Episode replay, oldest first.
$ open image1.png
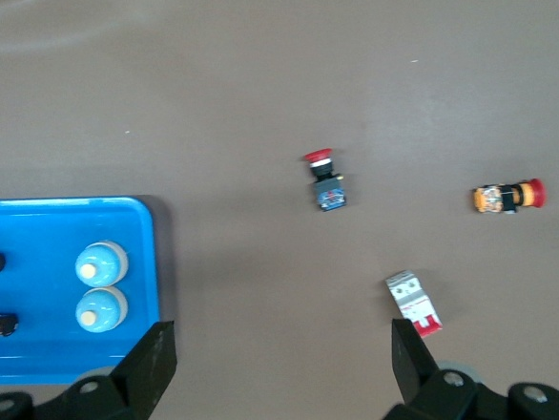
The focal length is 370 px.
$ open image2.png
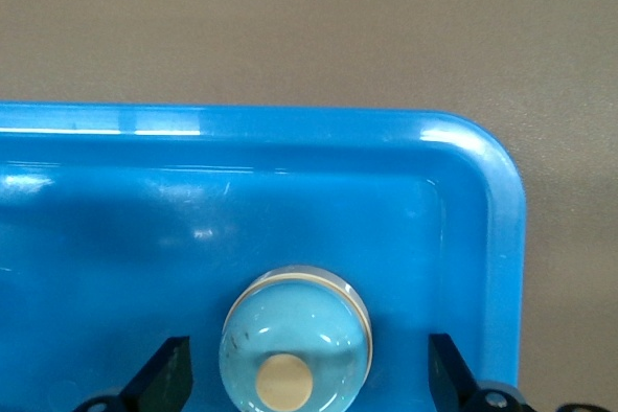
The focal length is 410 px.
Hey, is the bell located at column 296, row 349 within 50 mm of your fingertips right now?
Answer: yes
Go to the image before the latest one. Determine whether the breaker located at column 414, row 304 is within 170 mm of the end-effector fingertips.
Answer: no
